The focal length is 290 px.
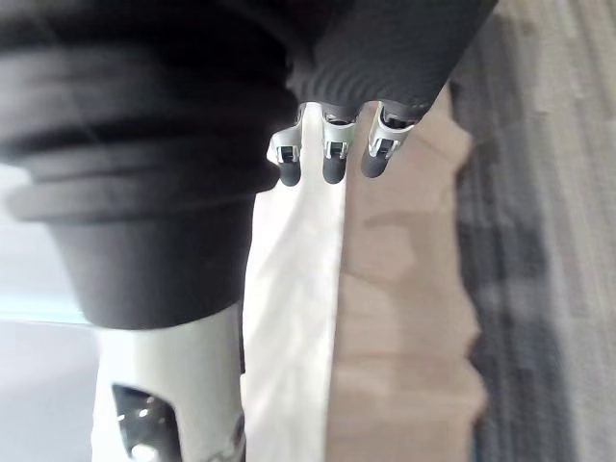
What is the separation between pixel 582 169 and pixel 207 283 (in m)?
0.710

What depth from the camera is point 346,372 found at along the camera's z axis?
345 mm

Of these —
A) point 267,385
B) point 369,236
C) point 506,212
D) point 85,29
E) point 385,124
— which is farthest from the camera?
point 506,212

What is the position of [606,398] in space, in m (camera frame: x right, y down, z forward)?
(0.484, 0.249, 0.447)

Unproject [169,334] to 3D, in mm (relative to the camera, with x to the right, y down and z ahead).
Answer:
(-27, 19, 60)

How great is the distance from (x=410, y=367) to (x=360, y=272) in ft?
0.478

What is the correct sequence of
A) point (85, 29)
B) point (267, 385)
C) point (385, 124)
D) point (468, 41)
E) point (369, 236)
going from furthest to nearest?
point (369, 236) > point (267, 385) > point (385, 124) > point (468, 41) > point (85, 29)

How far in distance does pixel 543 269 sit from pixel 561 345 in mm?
136

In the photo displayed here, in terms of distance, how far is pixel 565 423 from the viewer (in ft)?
1.591

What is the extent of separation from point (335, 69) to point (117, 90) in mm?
49

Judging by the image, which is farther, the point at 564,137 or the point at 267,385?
the point at 564,137

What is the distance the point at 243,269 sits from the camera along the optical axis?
7.3 centimetres

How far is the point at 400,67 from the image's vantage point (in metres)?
0.073

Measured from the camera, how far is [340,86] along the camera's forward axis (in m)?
0.077

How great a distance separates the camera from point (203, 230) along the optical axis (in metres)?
0.060

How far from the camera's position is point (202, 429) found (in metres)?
0.063

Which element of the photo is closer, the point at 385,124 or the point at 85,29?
the point at 85,29

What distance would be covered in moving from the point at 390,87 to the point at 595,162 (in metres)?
0.659

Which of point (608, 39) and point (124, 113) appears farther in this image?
point (608, 39)

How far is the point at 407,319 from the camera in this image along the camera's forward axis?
0.415 meters

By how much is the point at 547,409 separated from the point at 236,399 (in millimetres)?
677

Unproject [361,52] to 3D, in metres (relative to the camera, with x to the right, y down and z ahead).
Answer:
(0.014, -0.043, 0.067)

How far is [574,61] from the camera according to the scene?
1.790 ft
